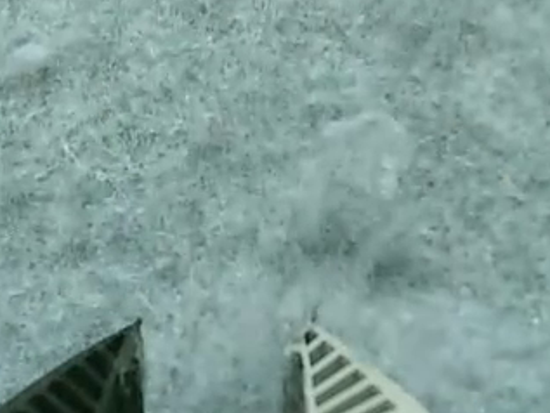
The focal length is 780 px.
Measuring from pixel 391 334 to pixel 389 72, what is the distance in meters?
0.045

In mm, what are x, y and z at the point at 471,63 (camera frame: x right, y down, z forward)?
(33, -25, 141)

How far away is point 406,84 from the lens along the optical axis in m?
0.140

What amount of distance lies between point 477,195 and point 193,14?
5.9 centimetres

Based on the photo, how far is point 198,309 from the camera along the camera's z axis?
135 millimetres

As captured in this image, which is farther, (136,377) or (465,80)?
(465,80)

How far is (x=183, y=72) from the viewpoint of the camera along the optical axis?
0.463 ft

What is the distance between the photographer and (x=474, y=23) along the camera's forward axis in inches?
5.58

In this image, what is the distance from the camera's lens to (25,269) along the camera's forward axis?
0.136 m

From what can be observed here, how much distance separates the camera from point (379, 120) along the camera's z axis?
0.139 metres

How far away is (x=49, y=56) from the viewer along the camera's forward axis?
0.141 m

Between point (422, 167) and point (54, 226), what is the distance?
65 millimetres

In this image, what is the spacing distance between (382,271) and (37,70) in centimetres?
7.2

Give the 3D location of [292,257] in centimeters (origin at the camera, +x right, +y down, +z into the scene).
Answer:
(0.3, 0.9, 13.7)

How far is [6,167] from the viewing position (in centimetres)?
13.8

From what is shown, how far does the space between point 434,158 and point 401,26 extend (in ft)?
0.079

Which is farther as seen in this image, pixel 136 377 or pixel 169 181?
pixel 169 181

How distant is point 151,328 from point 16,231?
30 millimetres

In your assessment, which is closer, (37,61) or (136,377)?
(136,377)

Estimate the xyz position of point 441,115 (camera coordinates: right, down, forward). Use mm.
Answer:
(28, -16, 139)

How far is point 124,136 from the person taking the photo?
13.9 cm
